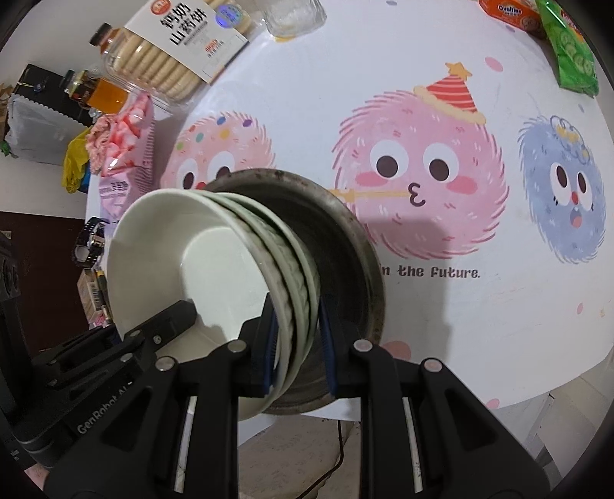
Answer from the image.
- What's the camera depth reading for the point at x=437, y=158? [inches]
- 6.4 inches
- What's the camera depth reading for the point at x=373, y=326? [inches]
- 5.0 inches
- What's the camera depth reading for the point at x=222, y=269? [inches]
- 5.7 inches
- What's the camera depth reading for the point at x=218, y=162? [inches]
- 9.1 inches
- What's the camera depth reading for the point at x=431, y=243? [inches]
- 6.5 inches
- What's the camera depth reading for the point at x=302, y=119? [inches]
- 8.0 inches
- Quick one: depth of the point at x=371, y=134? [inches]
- 7.2 inches
